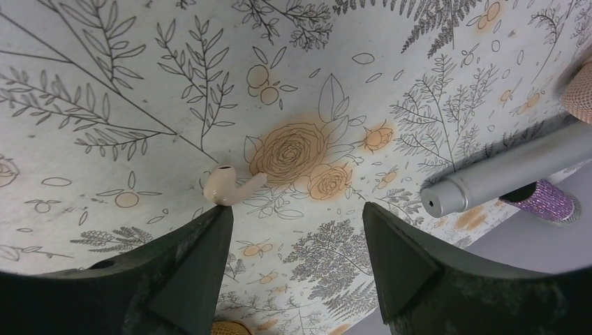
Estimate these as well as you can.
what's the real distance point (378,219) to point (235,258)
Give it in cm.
11.0
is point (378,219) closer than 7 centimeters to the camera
no
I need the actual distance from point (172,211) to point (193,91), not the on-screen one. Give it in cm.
6.4
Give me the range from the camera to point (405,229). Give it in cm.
10.3
